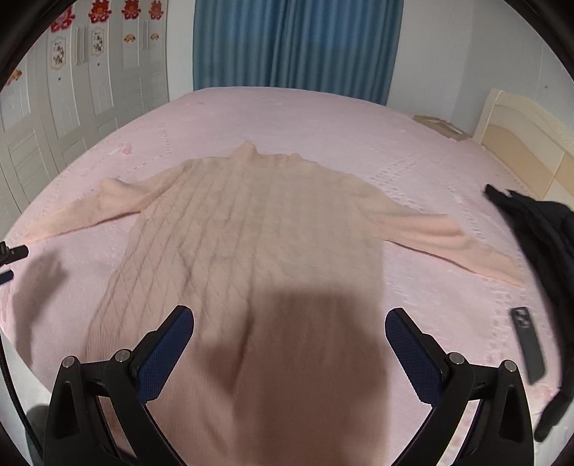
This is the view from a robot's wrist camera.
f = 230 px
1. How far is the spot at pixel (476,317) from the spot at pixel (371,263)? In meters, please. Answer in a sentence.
Between the spot at pixel (476,317) and the spot at pixel (371,263), the distance is 0.191m.
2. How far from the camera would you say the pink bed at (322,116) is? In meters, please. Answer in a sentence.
The estimated depth of the pink bed at (322,116) from the camera is 0.811m.
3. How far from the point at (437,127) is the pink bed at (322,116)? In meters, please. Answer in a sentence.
The point at (437,127) lies at a distance from the pink bed at (322,116) of about 0.834m.
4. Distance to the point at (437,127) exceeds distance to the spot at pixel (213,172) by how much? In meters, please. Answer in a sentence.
The point at (437,127) is more remote from the camera than the spot at pixel (213,172) by 0.633m.
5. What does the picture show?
A beige long-sleeved top is spread out on a pale pink bed, with two dark gripper fingers in the foreground.
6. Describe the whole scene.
A beige long-sleeved garment lies spread across a pale pink bed, with its sleeves stretched out to both sides. Two black gripper fingers with dark blue pads reach in from the bottom. A blue curtain hangs at the back, pale panelled doors with red floral decorations are on the left, and a black object lies at the right edge.
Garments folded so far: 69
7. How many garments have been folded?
69 garments
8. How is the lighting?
Bright, with soft shadows.
